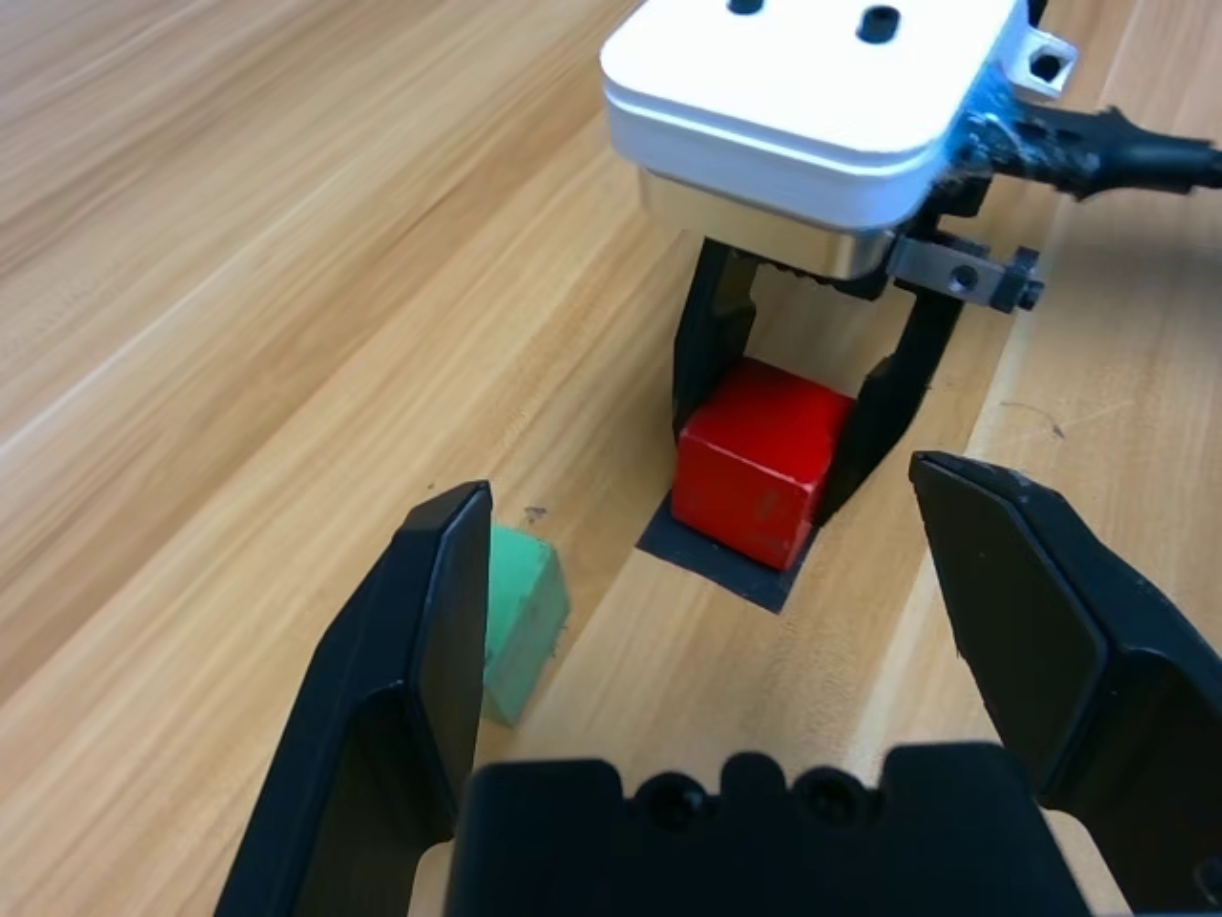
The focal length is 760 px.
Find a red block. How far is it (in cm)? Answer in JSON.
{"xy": [757, 447], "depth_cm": 21.2}
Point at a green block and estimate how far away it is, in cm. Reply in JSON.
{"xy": [527, 597], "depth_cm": 19.2}
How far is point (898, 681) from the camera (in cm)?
21.5
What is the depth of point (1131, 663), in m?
0.07
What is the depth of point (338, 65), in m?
0.42
